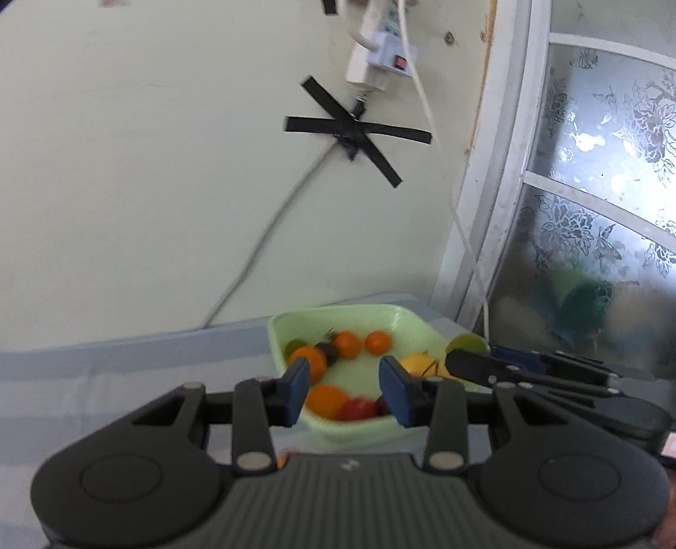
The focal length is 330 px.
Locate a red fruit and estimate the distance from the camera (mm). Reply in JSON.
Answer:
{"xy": [357, 408], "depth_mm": 228}

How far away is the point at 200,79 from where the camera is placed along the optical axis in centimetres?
26.7

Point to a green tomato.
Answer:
(466, 343)

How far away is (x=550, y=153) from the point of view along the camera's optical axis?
41.9cm

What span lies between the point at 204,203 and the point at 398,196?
0.272m

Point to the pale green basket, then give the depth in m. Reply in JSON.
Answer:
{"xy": [342, 428], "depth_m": 0.205}

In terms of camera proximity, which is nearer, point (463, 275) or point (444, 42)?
point (444, 42)

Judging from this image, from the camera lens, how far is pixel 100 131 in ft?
0.769

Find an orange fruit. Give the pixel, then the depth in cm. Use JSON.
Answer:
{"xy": [327, 400], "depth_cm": 24.8}

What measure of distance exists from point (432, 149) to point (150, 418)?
491 millimetres

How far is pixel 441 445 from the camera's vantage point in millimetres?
62

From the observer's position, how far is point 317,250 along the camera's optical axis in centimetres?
43.3

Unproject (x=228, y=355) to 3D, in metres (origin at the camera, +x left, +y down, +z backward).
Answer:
(0.123, 0.089, -0.341)

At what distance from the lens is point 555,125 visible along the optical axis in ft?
1.315

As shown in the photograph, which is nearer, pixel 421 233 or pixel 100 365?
pixel 100 365

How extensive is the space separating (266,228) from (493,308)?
17.14 inches

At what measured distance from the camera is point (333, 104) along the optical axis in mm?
346

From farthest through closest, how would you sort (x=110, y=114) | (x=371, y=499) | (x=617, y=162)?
(x=617, y=162) → (x=110, y=114) → (x=371, y=499)

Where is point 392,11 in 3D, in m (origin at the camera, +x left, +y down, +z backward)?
(-0.059, -0.305, -0.282)

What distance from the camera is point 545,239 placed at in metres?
0.453

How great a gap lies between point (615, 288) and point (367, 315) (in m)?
0.379
